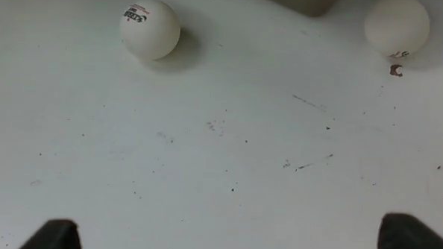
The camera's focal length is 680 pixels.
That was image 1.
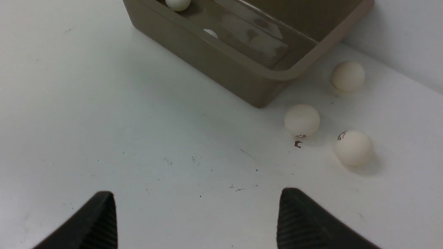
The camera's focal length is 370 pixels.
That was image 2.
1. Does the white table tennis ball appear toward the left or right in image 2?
right
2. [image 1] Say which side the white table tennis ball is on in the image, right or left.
left
